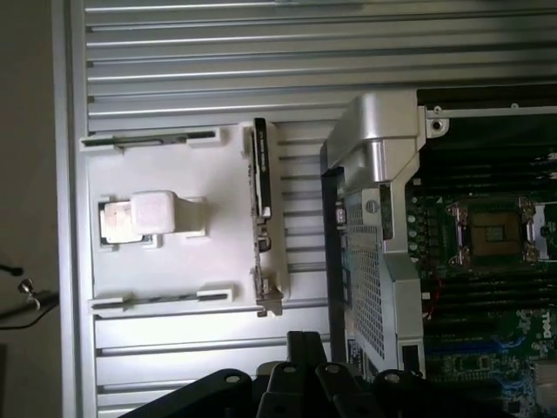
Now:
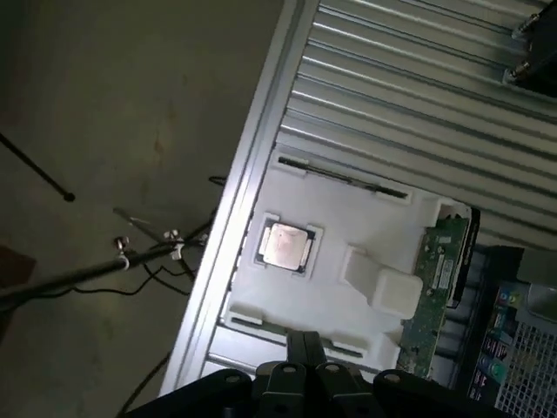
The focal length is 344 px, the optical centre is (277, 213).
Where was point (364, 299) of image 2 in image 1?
[220, 243]
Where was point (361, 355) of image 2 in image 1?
[226, 296]
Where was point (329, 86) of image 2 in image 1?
[121, 62]
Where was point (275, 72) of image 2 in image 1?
[66, 68]
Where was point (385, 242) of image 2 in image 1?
[220, 184]
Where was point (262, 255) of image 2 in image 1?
[105, 238]
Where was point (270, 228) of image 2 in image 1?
[103, 210]
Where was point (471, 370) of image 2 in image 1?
[340, 273]
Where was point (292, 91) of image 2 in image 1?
[88, 78]
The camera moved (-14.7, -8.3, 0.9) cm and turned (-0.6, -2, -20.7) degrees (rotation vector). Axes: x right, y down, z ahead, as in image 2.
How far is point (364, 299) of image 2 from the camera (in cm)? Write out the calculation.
In image 1: (220, 243)
Lens distortion: small
Corrected for the turn = (220, 243) rotated by (0.6, 2, 20.7) degrees = (226, 219)
Shift in x = 226 - 364 = -138 px
Pixels from centre = 226 - 277 = -51 px
Depth = (focal length * move right - pixels from centre * move ahead) / shift = (344 * (-14.7) - (-51) * 0.9) / (-138) = (-5056.8 - (-45.9)) / (-138) = -5010.9 / (-138) = 36.3 cm
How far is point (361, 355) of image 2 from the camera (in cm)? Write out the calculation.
In image 1: (226, 296)
Lens distortion: small
Corrected for the turn = (226, 296) rotated by (0.6, 2, 20.7) degrees = (213, 271)
Shift in x = 213 - 361 = -148 px
Pixels from centre = 213 - 277 = -64 px
Depth = (focal length * move right - pixels from centre * move ahead) / shift = (344 * (-14.7) - (-64) * 0.9) / (-148) = (-5056.8 - (-57.6)) / (-148) = -4999.2 / (-148) = 33.8 cm
